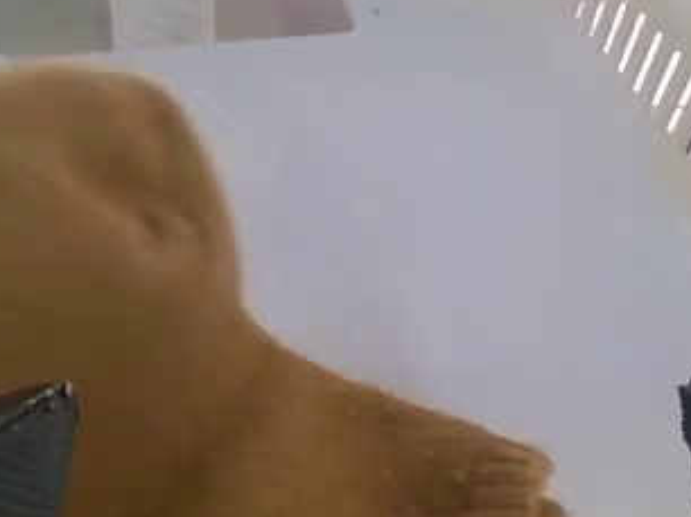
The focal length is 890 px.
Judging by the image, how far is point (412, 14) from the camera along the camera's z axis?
306mm

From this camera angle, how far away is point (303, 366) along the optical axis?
16.6 centimetres

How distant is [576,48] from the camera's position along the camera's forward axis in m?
0.295

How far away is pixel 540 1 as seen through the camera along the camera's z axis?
306 mm

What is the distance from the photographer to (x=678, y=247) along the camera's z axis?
9.73 inches

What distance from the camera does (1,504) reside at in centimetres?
7.6

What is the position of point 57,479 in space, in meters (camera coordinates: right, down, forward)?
(-0.031, 0.024, 0.092)

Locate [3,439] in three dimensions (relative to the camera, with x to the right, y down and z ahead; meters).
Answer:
(-0.031, 0.016, 0.078)

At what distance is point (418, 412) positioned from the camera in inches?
6.51

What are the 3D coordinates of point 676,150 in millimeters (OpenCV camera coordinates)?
(94, -30, 262)

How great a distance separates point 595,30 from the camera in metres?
0.287

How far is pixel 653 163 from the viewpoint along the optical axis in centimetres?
26.5
